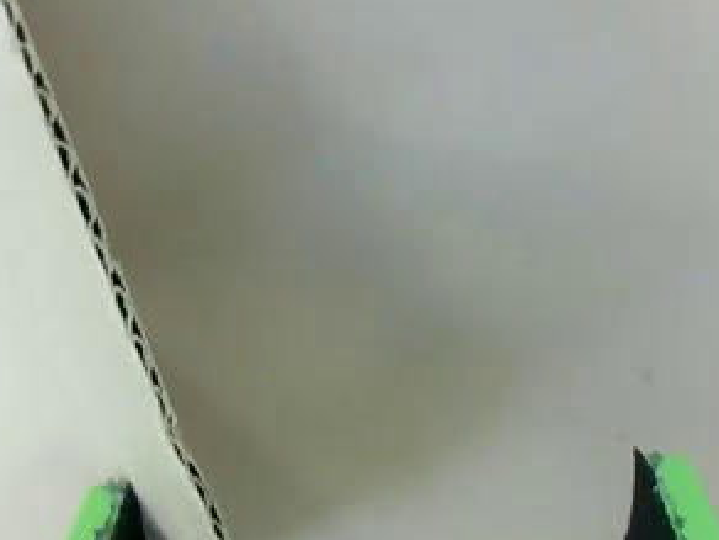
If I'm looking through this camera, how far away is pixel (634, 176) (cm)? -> 31.7 cm.
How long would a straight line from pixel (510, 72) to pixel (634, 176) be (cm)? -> 5.9 cm.
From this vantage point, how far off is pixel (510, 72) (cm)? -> 31.1 cm.
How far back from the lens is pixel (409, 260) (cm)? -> 31.7 cm.
